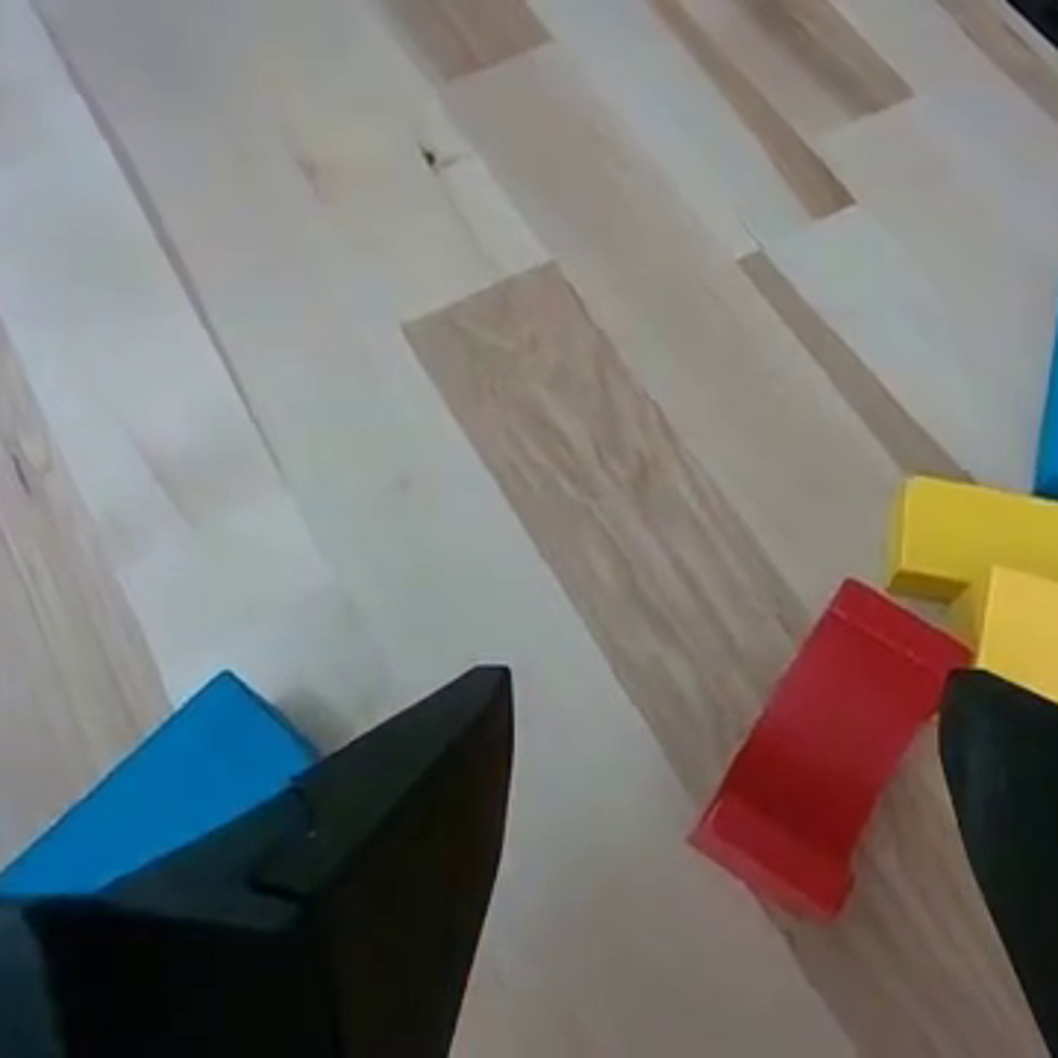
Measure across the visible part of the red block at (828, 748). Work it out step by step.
Real size ≈ 3.0 cm
Edges: (762, 715), (888, 779)
Apparent size = √((888 - 762)² + (779 - 715)²) = 141 px
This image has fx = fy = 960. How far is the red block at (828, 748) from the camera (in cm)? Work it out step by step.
Depth = focal length × real size / apparent size = 960 × 3.0 / 141 = 20.4 cm
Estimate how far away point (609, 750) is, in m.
0.210
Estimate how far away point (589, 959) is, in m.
0.193
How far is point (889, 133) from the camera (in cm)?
28.8
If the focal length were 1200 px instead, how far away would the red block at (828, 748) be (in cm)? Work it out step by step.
Depth = focal length × real size / apparent size = 1200 × 3.0 / 141 = 25.5 cm
